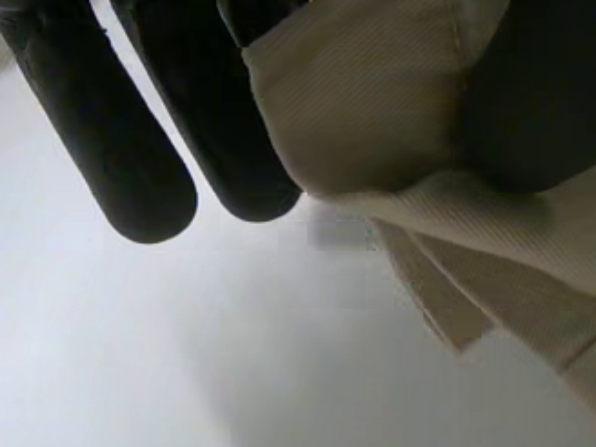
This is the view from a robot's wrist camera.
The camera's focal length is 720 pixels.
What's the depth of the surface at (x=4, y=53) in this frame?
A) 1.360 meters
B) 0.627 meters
B) 0.627 meters
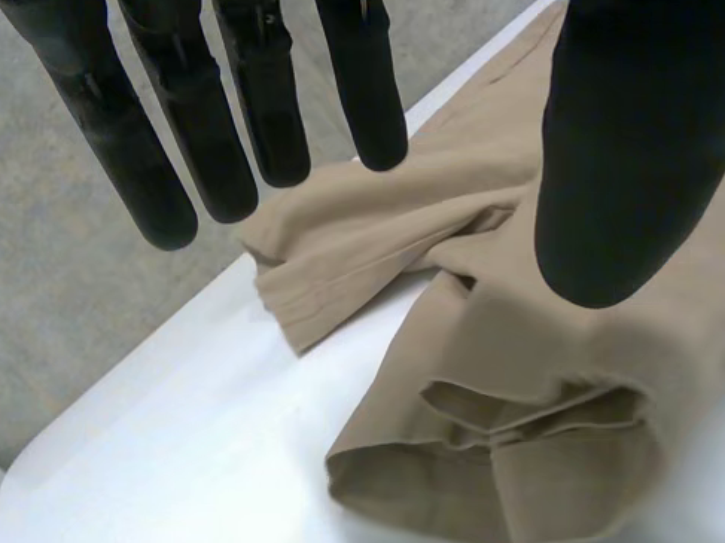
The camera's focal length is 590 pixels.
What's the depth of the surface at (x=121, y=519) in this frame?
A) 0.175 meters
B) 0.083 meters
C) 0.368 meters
C) 0.368 meters
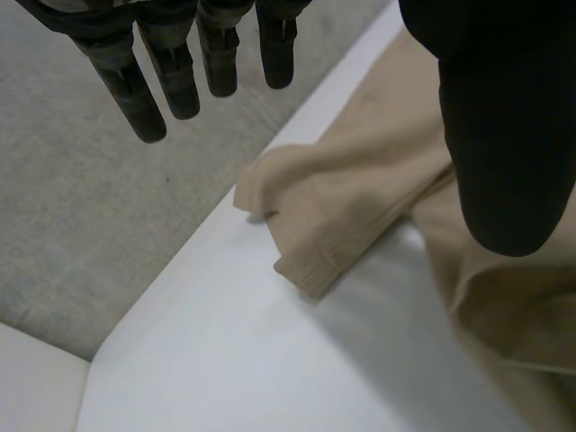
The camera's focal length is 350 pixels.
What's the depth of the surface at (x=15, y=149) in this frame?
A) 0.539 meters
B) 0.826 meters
A) 0.539 meters
